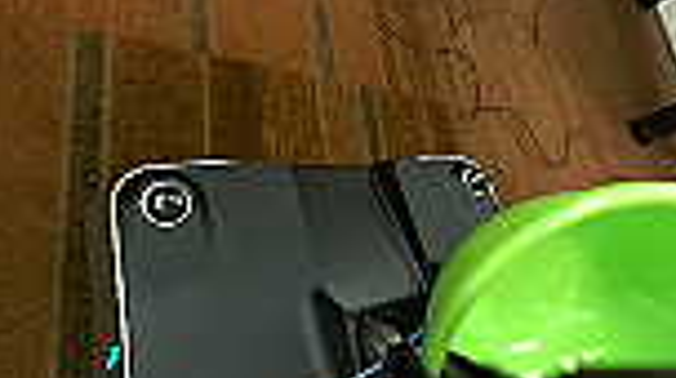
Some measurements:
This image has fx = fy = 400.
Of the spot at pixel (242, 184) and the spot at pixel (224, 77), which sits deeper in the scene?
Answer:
It's the spot at pixel (224, 77).
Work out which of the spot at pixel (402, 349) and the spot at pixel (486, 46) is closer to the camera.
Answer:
The spot at pixel (402, 349) is nearer.
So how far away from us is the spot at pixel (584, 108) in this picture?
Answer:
184 centimetres or so.
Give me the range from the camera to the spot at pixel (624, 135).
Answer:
I'd say 202 centimetres.
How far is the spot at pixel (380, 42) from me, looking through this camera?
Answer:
120 centimetres.
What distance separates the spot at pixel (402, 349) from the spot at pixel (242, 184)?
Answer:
They're about 44 centimetres apart.
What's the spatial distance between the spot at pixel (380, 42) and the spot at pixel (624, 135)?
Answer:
approx 158 centimetres
